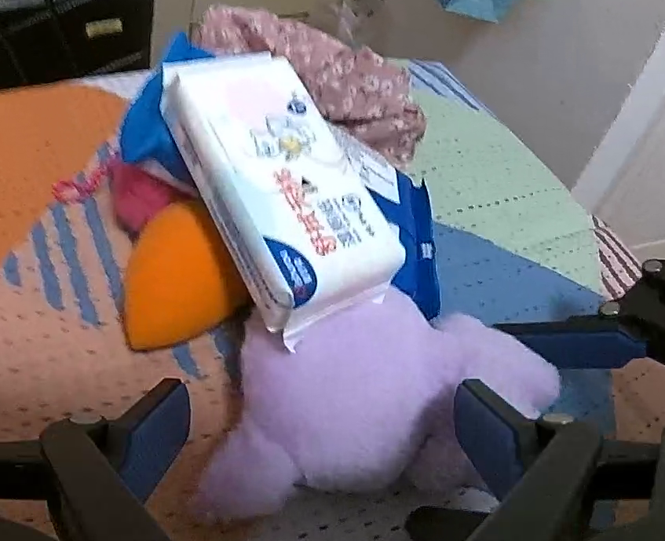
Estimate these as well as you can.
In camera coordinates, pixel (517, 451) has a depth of 10.5 centimeters.
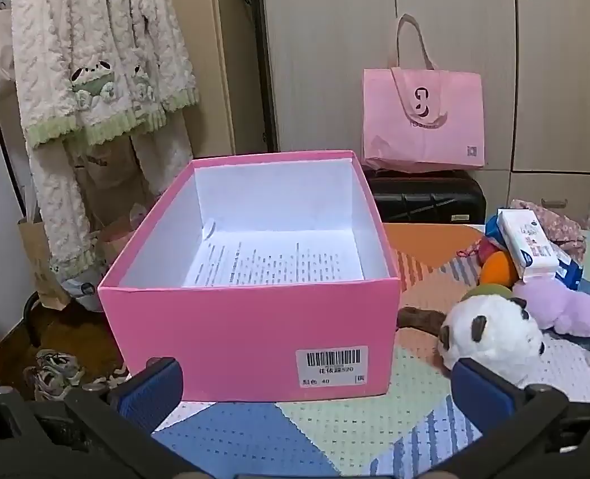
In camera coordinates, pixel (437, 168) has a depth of 101.3 centimeters.
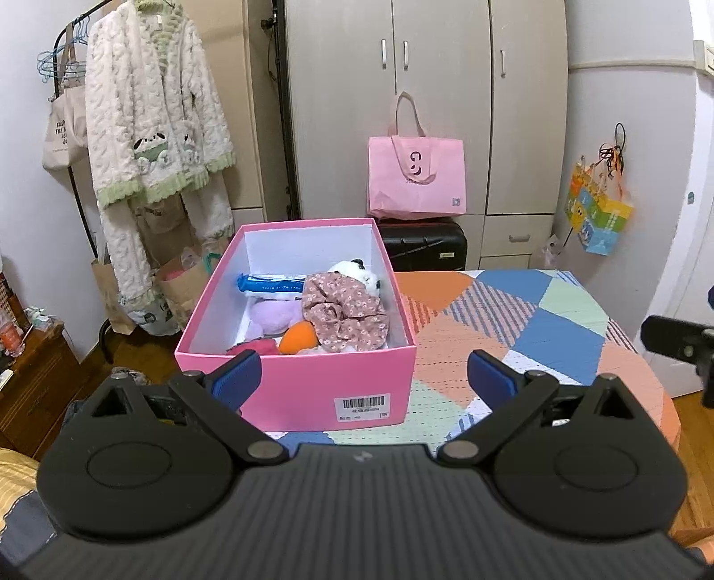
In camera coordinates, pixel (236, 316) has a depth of 42.1 centimeters.
